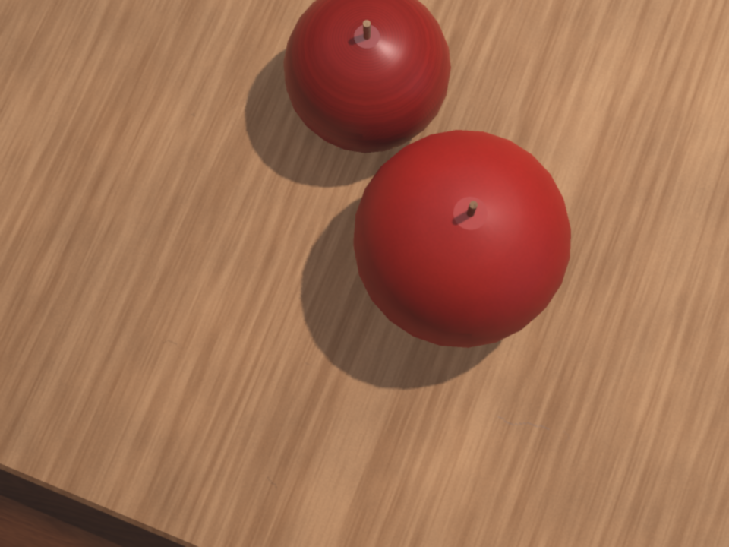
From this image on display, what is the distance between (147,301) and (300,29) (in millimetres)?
117

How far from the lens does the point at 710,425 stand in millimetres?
387

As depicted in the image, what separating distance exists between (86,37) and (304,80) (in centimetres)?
10.9

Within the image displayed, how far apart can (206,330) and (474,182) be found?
124mm

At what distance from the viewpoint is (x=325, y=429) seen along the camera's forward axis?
15.24 inches

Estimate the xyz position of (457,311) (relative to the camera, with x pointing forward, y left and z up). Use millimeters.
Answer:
(337, -30, -12)

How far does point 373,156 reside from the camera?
40.9 centimetres

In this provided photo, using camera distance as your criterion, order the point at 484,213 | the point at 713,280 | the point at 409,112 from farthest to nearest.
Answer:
the point at 713,280 > the point at 409,112 > the point at 484,213

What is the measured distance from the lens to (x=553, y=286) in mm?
349

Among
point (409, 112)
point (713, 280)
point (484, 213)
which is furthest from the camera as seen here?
point (713, 280)

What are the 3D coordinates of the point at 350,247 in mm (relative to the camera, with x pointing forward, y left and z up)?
(401, 5, 10)

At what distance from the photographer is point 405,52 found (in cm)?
35.9

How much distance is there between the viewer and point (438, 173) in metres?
0.337

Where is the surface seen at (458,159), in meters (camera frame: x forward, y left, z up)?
(0.339, -0.031, 0.037)

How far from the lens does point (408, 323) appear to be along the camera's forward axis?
13.81 inches

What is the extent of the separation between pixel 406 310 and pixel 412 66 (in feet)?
0.280

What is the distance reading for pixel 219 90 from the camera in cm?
41.4

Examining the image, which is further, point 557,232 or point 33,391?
point 33,391

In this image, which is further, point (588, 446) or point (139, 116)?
point (139, 116)

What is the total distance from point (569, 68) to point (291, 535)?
0.210 m

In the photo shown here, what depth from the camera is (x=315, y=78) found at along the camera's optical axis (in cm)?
36.3

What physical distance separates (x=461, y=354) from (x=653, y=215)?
9.3 centimetres
